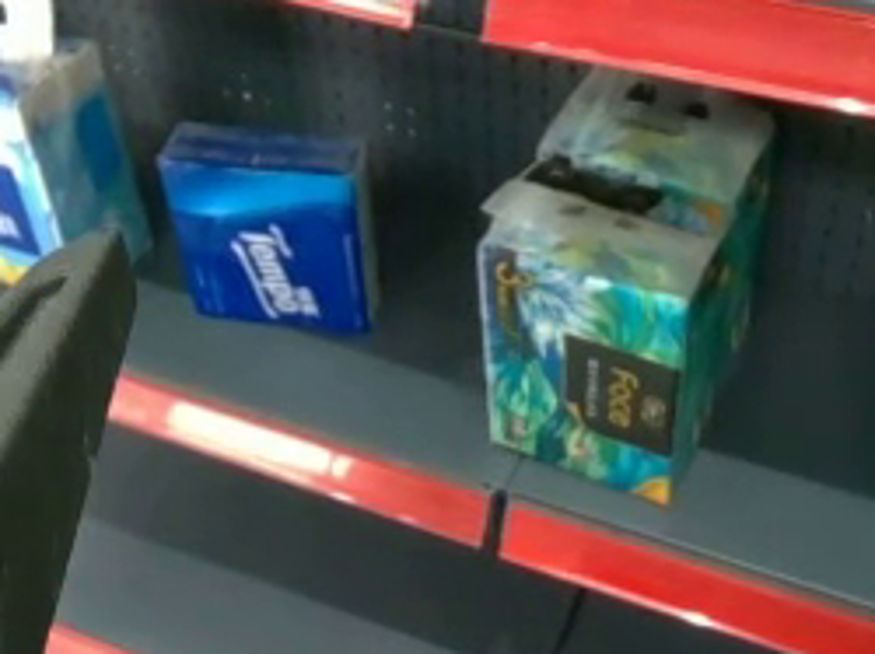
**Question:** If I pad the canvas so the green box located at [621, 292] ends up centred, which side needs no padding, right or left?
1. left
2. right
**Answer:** 1

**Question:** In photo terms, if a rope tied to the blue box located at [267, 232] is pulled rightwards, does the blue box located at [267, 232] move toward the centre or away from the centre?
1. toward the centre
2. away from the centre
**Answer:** 1

